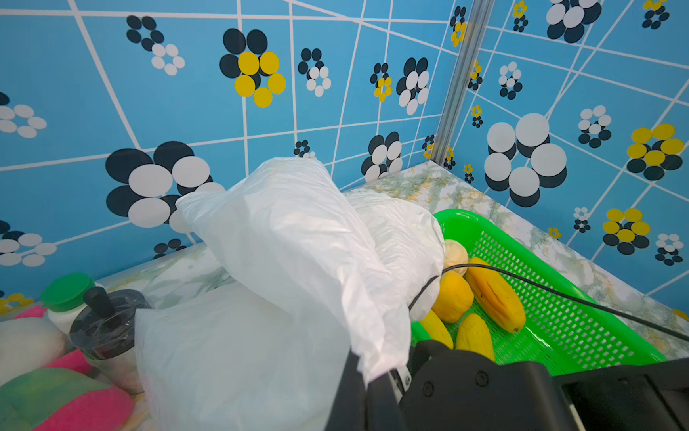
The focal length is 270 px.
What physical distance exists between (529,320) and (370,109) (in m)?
0.506

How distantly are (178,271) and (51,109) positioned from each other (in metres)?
0.257

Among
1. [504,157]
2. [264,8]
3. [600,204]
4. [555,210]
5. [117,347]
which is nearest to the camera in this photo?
[117,347]

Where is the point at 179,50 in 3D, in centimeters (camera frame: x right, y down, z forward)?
(-22.7, -21.4, 37.6)

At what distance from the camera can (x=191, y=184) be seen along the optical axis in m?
0.485

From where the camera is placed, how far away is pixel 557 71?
54.9cm

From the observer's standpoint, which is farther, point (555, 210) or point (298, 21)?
point (555, 210)

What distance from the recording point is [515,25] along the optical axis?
585 millimetres

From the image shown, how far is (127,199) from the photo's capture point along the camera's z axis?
17.44 inches

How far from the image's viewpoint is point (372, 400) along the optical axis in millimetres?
69

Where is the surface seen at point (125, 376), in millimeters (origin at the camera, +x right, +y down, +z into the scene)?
(-241, 166, 323)

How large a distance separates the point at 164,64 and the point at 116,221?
0.798 ft

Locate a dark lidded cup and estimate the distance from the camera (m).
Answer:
(106, 328), 0.291 m

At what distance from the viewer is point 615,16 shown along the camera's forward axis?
451 millimetres

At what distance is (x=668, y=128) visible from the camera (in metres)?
0.440

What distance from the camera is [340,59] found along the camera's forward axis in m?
0.512

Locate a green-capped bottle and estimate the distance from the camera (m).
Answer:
(67, 294), 0.319 m

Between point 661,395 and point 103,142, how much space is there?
58.3 centimetres

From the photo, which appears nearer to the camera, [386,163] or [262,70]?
[262,70]
